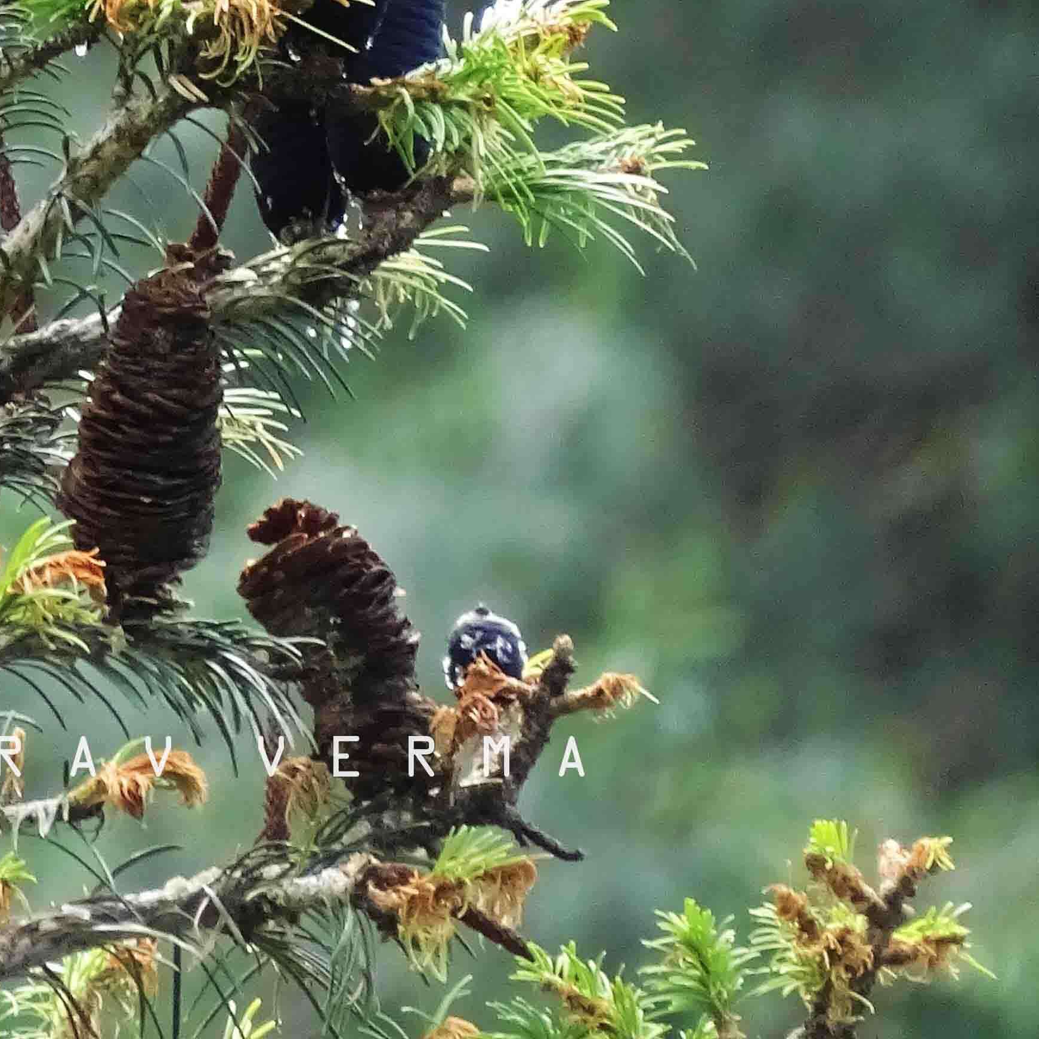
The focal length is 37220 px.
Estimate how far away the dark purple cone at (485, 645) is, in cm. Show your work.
Edge pixels: (515, 624), (452, 689)
True size ~ 3.0 cm
Size in pixels = sqrt((515 - 452)**2 + (689 - 624)**2) = 91 px
Distance = focal length * true size / size in pixels = 37220 * 3.0 / 91 = 1227.0 cm
